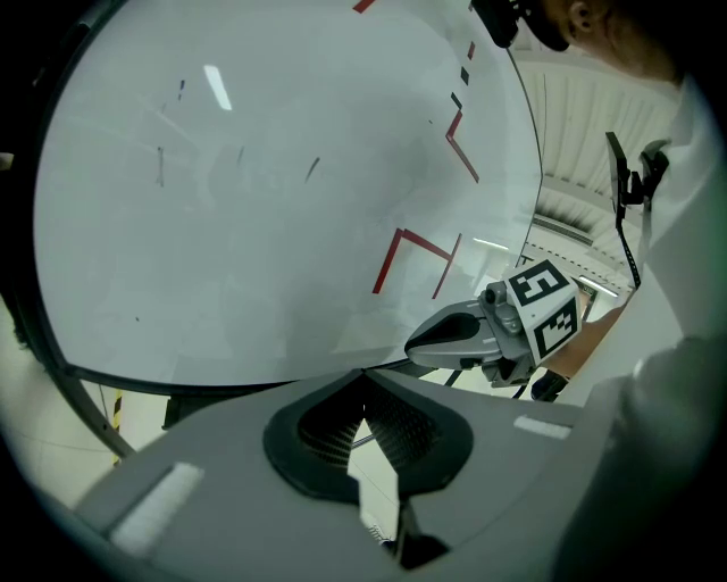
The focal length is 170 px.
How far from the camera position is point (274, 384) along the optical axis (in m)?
0.179

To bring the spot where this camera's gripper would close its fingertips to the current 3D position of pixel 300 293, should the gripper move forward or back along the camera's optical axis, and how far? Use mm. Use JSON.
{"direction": "forward", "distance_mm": 44}

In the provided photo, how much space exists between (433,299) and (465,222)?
0.147 metres

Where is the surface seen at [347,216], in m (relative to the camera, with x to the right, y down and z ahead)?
(-0.015, -0.066, 0.148)

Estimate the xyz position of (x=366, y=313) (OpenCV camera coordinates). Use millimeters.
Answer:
(4, 30, 214)

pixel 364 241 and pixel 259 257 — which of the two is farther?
pixel 364 241

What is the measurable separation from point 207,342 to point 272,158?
16.2 cm

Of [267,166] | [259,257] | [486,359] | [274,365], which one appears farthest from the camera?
[274,365]

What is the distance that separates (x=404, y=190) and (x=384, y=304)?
0.462ft

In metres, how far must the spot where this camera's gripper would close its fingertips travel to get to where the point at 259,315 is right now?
0.110

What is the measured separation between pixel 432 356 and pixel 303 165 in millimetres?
218

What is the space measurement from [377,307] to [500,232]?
1.363ft

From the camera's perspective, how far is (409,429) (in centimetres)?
6.0

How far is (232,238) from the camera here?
10.5cm

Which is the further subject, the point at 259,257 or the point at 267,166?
the point at 259,257

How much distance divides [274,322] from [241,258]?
6.6 cm

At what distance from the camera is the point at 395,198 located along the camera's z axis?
0.166 m

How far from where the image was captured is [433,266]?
25.5cm

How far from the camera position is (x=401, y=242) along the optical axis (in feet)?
0.645

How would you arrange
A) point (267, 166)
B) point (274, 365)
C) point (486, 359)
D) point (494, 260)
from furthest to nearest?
point (494, 260)
point (274, 365)
point (486, 359)
point (267, 166)

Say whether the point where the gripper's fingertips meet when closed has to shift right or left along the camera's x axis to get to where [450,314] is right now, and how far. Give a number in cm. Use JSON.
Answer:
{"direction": "right", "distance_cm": 10.7}

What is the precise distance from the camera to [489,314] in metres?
0.176

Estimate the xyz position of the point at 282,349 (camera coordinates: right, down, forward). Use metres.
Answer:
(-0.086, 0.064, 0.167)

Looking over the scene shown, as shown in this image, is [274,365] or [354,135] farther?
[274,365]

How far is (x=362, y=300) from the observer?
20.2 centimetres

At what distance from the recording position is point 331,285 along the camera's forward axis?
170 mm

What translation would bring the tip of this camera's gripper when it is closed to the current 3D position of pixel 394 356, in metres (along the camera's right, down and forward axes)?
(0.050, 0.072, 0.195)
